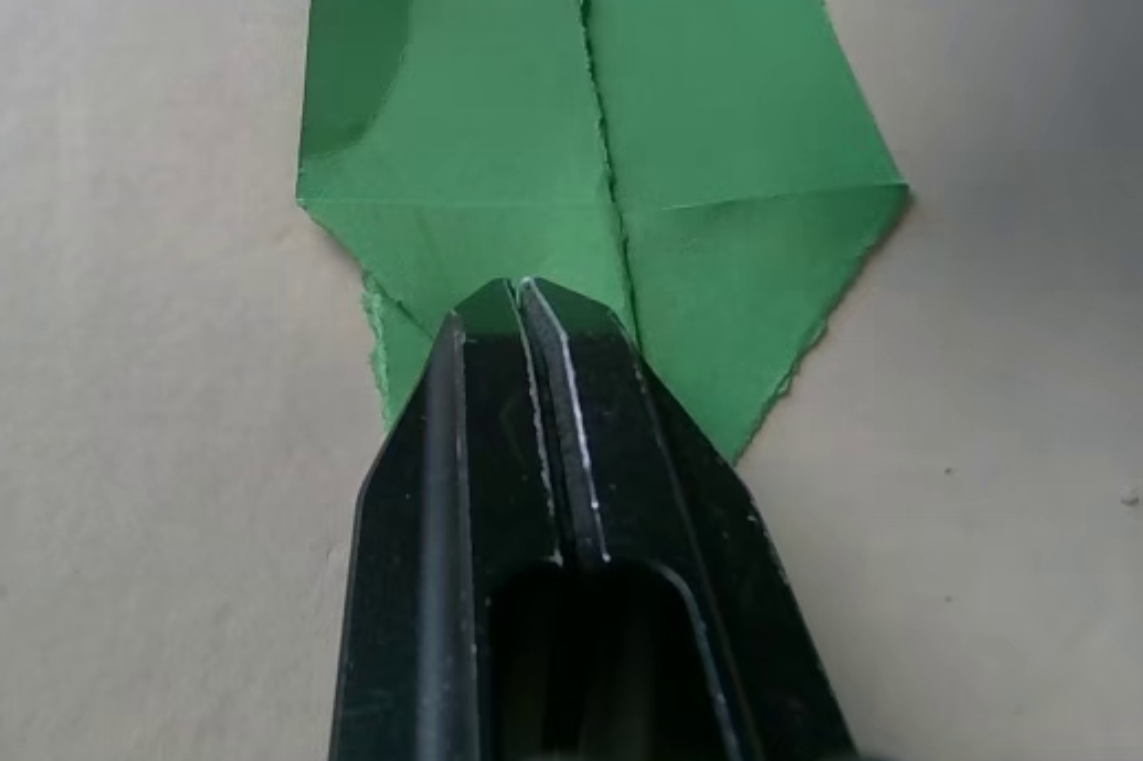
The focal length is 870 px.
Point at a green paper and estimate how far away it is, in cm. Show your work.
Pixel: (698, 177)
Opposite edges: (310, 64), (873, 126)
Apparent size = √((873 − 310)² + (126 − 64)²) = 566 px
Real size ≈ 7.7 cm
Distance from the camera = focal length × real size ÷ apparent size = 870 × 7.7 ÷ 566 = 11.8 cm
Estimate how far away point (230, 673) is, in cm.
8.7
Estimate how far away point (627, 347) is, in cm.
7.6
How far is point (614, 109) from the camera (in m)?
0.118
